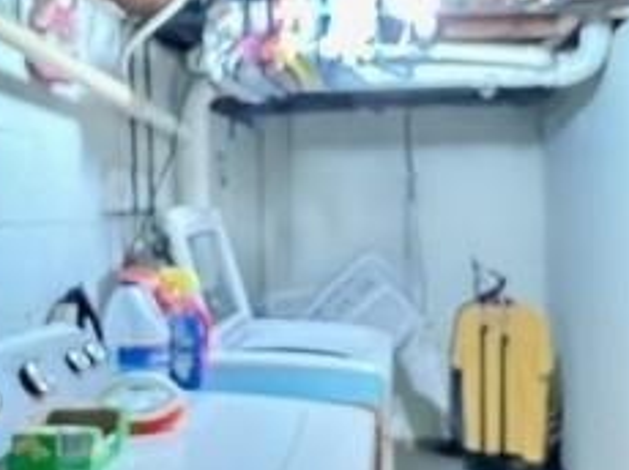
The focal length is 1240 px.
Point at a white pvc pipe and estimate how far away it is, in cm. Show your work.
Location: (490, 69)
Edge pixels: (337, 94), (608, 53)
Span in the image = √((608 - 337)² + (94 - 53)²) = 274 px
Actual span ≈ 86.8 cm
Distance from the camera = focal length · actual span / span in the image = 1240 · 86.8 / 274 = 392.8 cm
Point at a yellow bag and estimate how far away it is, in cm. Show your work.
Location: (504, 383)
Edge pixels: (493, 301), (512, 463)
Span in the image = √((512 - 493)² + (463 - 301)²) = 163 px
Actual span ≈ 64.7 cm
Distance from the camera = focal length · actual span / span in the image = 1240 · 64.7 / 163 = 492.2 cm
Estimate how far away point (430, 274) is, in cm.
564.8
